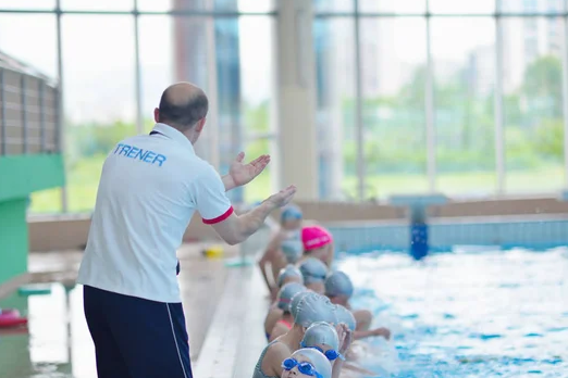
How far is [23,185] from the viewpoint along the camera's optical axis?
1385cm

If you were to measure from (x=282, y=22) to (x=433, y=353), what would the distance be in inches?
554

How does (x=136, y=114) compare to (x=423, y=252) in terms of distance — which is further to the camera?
(x=136, y=114)

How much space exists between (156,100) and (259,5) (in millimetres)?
2185

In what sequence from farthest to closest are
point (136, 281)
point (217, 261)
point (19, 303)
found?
point (217, 261)
point (19, 303)
point (136, 281)

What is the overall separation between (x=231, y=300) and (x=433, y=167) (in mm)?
13282

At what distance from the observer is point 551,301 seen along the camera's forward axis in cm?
1367

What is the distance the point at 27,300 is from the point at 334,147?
1144 cm

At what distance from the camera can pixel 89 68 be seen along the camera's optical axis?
23.8 m

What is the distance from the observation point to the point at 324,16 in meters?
24.4

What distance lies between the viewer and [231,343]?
9622mm

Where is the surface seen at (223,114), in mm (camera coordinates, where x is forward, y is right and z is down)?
(24360, -948, -1170)

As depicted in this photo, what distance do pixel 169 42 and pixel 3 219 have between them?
9271 millimetres

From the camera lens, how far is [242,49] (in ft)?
79.8

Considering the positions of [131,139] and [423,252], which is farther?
[423,252]

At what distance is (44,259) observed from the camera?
1970cm

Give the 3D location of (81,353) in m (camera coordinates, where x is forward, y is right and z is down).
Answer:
(9.89, -1.29, 1.05)

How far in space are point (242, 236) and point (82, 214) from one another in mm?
18979

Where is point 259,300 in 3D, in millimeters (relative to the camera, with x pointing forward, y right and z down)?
(12187, -192, 876)

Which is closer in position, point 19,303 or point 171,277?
point 171,277

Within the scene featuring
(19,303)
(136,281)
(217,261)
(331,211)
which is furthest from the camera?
(331,211)

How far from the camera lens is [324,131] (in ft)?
81.4

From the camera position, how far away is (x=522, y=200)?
79.1ft
